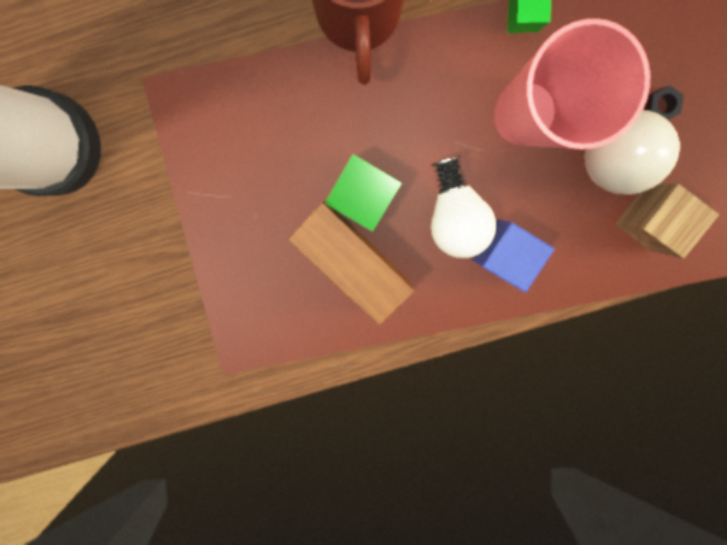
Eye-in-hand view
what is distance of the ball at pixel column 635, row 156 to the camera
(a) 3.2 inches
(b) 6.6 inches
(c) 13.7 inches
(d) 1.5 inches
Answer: c
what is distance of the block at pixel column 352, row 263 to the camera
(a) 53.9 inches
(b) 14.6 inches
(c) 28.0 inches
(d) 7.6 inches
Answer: b
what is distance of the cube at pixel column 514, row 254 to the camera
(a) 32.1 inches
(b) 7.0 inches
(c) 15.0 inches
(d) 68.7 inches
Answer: c
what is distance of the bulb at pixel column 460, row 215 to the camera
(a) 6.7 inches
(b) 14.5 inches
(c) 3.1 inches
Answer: b
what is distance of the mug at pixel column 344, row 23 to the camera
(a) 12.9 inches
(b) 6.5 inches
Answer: a
